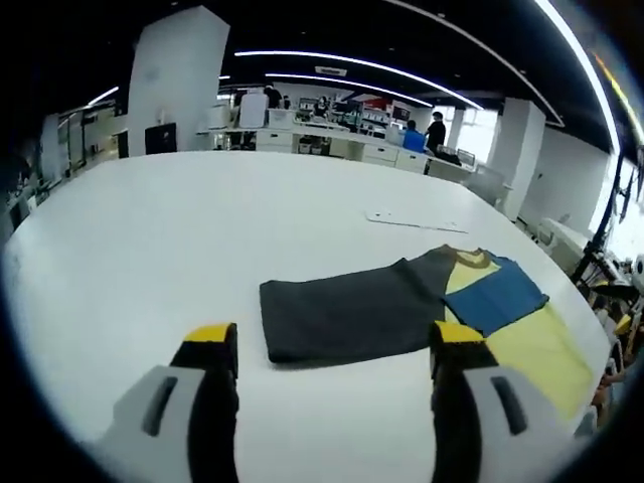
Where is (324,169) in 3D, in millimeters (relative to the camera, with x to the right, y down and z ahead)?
(-26, -241, 735)

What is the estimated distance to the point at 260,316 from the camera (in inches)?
8.13

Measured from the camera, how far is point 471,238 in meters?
0.456

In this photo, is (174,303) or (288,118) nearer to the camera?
(174,303)

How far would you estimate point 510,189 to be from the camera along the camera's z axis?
2.572 m

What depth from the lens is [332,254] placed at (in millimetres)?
321

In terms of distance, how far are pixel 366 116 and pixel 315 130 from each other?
3810 millimetres

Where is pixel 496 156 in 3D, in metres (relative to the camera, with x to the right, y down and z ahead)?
(3.477, -1.693, 3.228)

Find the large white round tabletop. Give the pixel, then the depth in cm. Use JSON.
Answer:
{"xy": [201, 231], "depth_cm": 31.6}

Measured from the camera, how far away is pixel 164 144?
1.510 m

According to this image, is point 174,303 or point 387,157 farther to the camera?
point 387,157

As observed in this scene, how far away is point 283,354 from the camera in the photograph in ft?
0.551

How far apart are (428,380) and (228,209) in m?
0.431

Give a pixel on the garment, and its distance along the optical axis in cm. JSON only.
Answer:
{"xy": [404, 312], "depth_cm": 23.4}

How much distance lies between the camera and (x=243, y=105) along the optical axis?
172.2 centimetres

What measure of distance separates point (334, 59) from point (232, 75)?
2.924 m

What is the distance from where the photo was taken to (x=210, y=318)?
0.188 m

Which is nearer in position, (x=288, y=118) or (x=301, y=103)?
(x=288, y=118)
